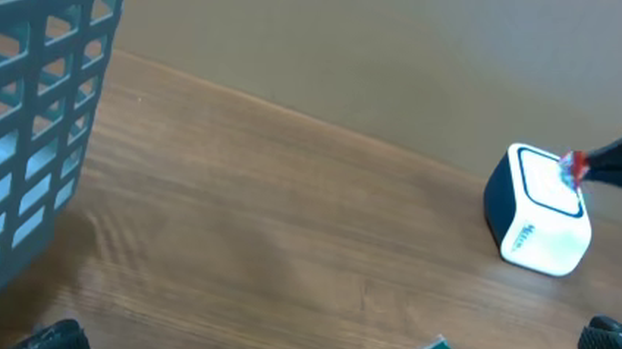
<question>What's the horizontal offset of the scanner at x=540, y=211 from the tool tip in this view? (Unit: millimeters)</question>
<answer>right: 201 mm</answer>
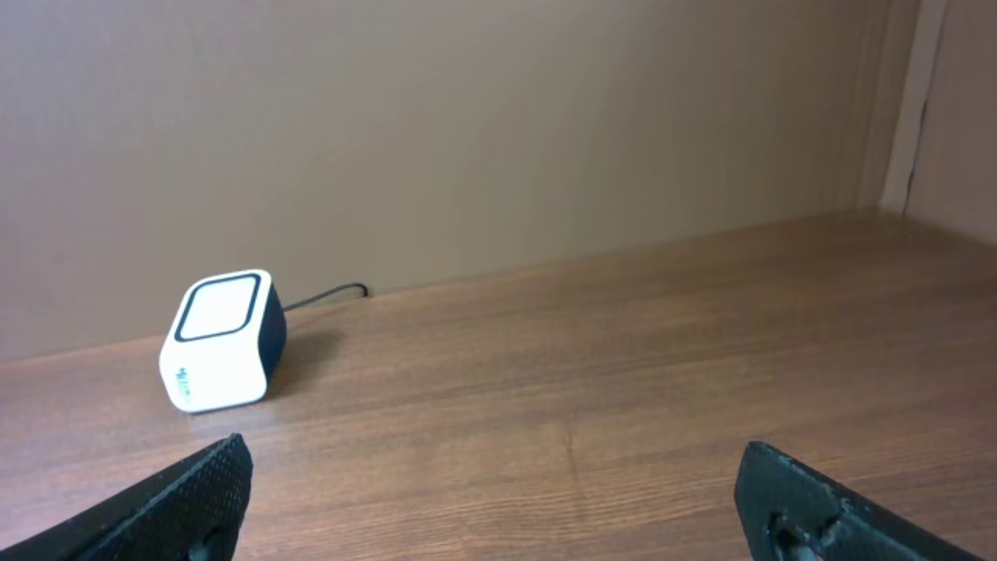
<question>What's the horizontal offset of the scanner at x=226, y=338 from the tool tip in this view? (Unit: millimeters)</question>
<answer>left: 241 mm</answer>
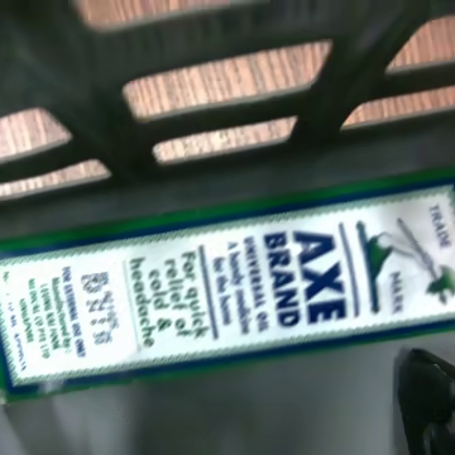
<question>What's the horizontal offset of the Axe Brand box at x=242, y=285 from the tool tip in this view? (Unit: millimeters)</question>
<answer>right: 10 mm</answer>
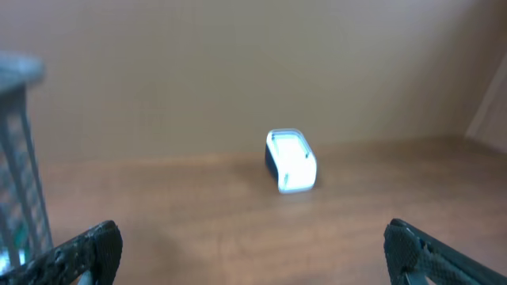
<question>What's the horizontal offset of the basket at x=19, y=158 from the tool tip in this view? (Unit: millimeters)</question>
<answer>left: 227 mm</answer>
